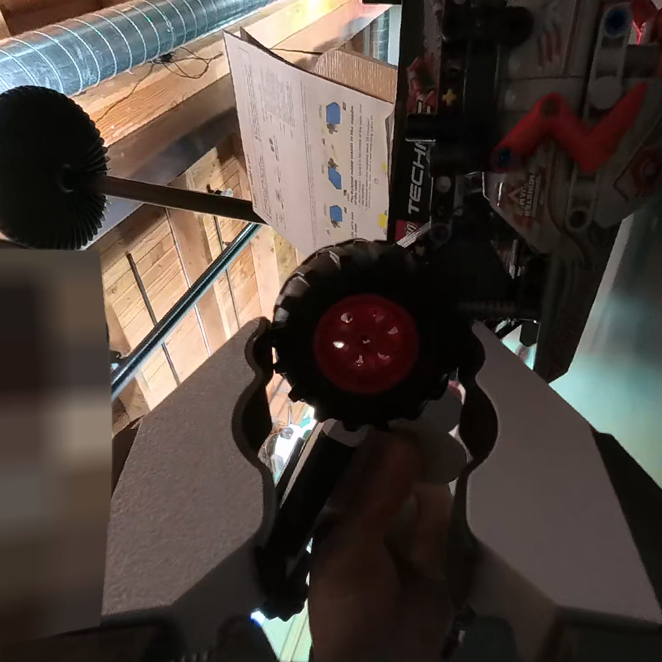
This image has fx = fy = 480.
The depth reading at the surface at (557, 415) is 9.0cm.
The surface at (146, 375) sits 444.7cm from the camera.
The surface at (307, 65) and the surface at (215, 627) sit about 498.8cm from each other.
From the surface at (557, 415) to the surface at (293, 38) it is 521.0cm.
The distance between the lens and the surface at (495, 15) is 12.7cm.
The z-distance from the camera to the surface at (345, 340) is 13.2cm.
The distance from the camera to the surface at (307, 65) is 446.3cm.
